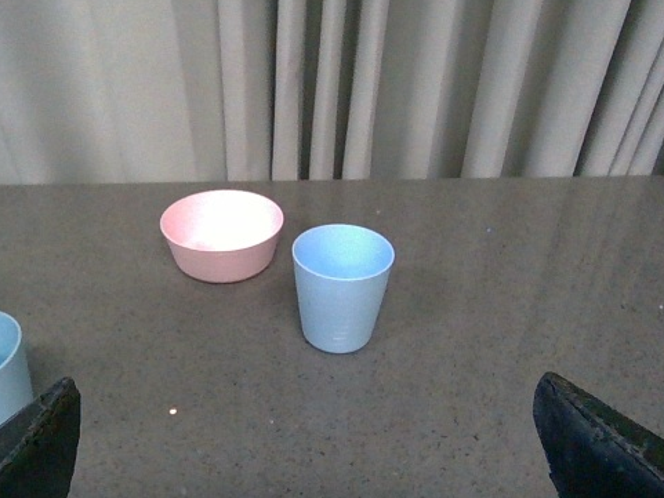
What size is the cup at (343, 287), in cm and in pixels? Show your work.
True span ≈ 10.3 cm
Edge pixels: (343, 224), (343, 352)
Apparent span = 352 − 224 = 128 px
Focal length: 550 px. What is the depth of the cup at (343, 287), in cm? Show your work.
Distance from the camera = focal length × true span / apparent span = 550 × 10.3 / 128 = 44.3 cm
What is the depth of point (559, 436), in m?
0.092
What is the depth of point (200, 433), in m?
0.371
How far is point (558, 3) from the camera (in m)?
0.595
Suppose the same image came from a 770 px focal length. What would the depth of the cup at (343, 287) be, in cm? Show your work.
Distance from the camera = focal length × true span / apparent span = 770 × 10.3 / 128 = 62.0 cm
